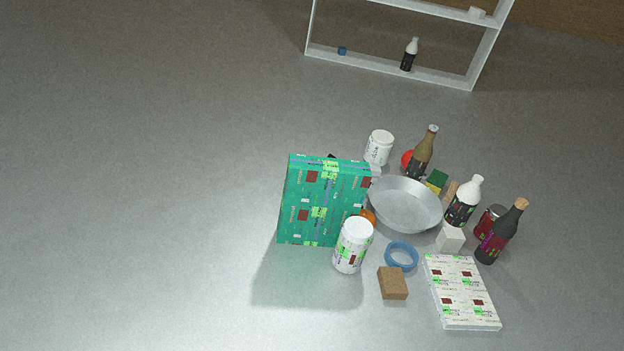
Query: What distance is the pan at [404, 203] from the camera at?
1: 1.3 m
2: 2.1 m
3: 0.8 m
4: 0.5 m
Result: 1
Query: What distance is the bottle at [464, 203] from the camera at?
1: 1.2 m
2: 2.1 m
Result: 1
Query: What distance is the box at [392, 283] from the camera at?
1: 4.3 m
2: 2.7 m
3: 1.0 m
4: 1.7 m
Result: 3
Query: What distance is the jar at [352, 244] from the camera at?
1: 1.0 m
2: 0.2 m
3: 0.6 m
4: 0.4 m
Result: 1
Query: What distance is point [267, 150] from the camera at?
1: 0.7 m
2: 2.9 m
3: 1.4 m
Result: 3
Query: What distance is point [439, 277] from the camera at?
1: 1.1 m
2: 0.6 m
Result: 1
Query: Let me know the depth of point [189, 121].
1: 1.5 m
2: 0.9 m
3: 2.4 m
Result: 1
